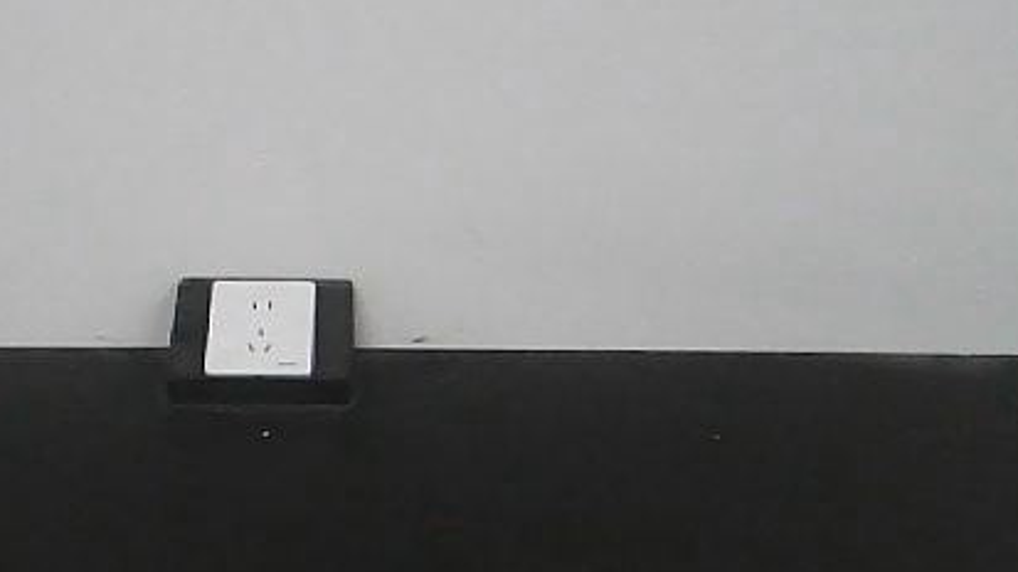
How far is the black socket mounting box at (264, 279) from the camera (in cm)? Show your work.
Real span ≈ 14.5 cm
Edge pixels: (178, 279), (351, 279)
Span in pixels = 351 - 178 = 173 px
Focal length ≈ 1210 px
Depth = focal length × real span / span in pixels = 1210 × 14.5 / 173 = 101.4 cm
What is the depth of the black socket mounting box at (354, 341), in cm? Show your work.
Real span ≈ 10.8 cm
Edge pixels: (351, 279), (356, 403)
Span in pixels = √((356 - 351)² + (403 - 279)²) = 124 px
Depth = focal length × real span / span in pixels = 1210 × 10.8 / 124 = 105.4 cm
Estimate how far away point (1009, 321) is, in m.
1.04
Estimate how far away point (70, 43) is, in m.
0.94
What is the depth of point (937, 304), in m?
1.04
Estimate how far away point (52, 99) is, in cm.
95.7
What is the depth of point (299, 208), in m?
1.00
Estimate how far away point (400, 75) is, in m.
0.95
